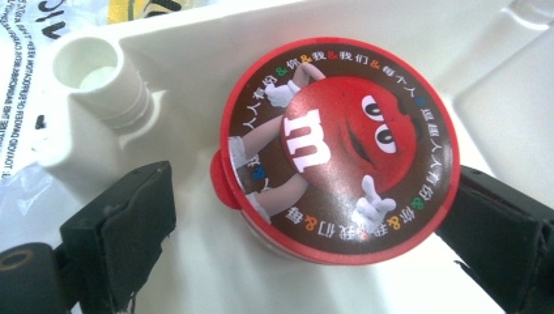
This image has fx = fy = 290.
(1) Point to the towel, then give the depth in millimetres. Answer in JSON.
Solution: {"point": null, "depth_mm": null}
(2) Do you see a red-lidded candy tub anywhere? Answer in JSON.
Solution: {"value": true}
(3) Depth to the point at (76, 170), please. I need it in millimetres. Answer in JSON.
Solution: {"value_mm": 67}
